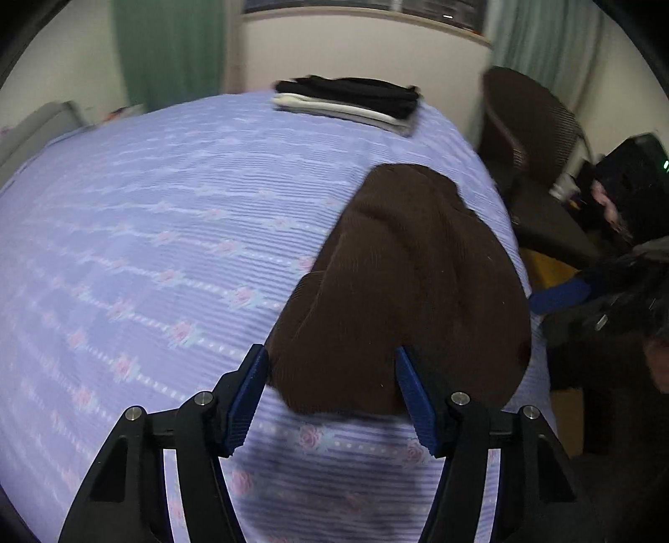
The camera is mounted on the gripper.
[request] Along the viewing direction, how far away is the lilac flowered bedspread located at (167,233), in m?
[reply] Maybe 0.266 metres.
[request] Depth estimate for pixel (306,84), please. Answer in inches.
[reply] It's 18.6 inches away.
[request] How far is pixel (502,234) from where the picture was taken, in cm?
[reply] 34.7 centimetres.
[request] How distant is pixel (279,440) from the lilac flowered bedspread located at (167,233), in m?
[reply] roughly 0.264 metres
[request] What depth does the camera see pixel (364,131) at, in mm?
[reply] 462 millimetres from the camera.
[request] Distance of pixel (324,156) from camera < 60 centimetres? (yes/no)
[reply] Yes
